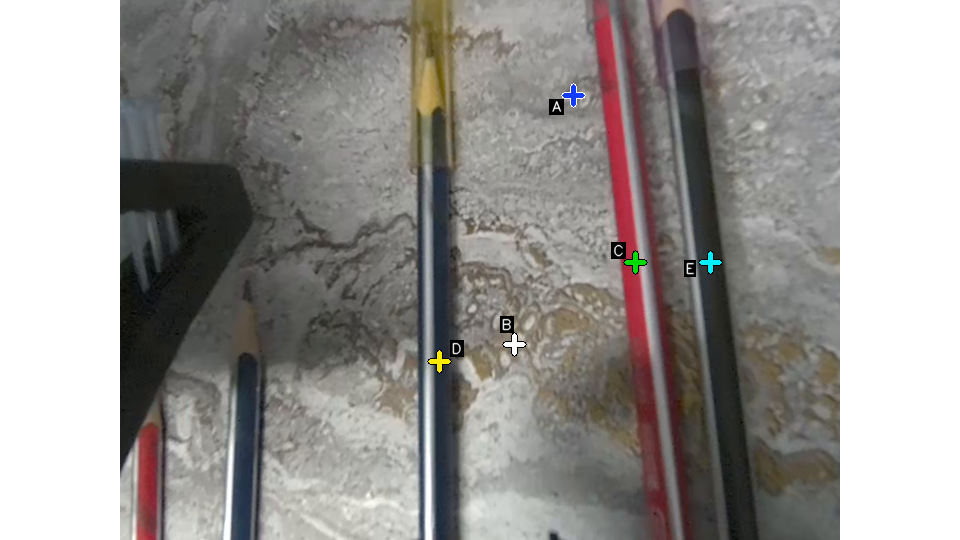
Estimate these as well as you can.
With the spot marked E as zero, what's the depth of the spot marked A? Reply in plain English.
That's about 20 millimetres.
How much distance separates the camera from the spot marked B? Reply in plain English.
That's 135 millimetres.
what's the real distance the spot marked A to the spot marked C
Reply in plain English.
That's roughly 38 millimetres.
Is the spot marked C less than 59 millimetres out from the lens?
no
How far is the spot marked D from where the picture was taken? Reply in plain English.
The depth is 141 millimetres.
